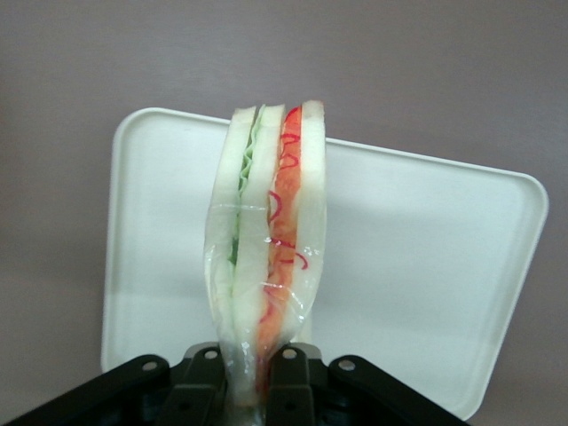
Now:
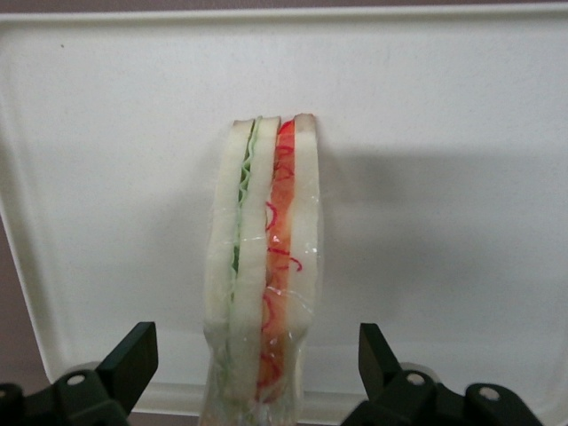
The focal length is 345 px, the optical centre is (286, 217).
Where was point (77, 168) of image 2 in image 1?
[176, 206]
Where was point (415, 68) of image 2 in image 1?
[411, 182]
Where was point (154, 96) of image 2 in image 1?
hidden
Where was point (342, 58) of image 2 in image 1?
[370, 169]
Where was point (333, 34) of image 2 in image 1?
[367, 154]
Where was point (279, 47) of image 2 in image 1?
[334, 155]
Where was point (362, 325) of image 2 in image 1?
on the gripper
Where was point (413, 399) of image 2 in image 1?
on the gripper
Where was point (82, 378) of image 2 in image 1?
on the gripper
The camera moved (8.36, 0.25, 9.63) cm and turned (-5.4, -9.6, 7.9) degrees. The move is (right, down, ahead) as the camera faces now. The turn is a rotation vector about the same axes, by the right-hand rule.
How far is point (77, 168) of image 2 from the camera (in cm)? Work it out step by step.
In image 1: (176, 206)
Lens distortion: small
Corrected for the turn = (176, 206) rotated by (5.4, 9.6, -7.9) degrees = (234, 185)
Disparity in x = 234 − 77 = 157 px
Pixels from centre = 234 − 286 = -52 px
Depth = (focal length × move right − pixels from centre × move ahead) ÷ disparity = (345 × 8.36 − (-52) × 9.63) ÷ 157 = (2884.2 − (-500.76)) ÷ 157 = 3384.96 ÷ 157 = 21.6 cm
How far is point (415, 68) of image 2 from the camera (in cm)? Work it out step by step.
In image 1: (411, 182)
Lens distortion: small
Corrected for the turn = (411, 182) rotated by (5.4, 9.6, -7.9) degrees = (475, 122)
Disparity in x = 475 − 415 = 60 px
Pixels from centre = 475 − 286 = 189 px
Depth = (focal length × move right − pixels from centre × move ahead) ÷ disparity = (345 × 8.36 − 189 × 9.63) ÷ 60 = (2884.2 − 1820.07) ÷ 60 = 1064.13 ÷ 60 = 17.7 cm
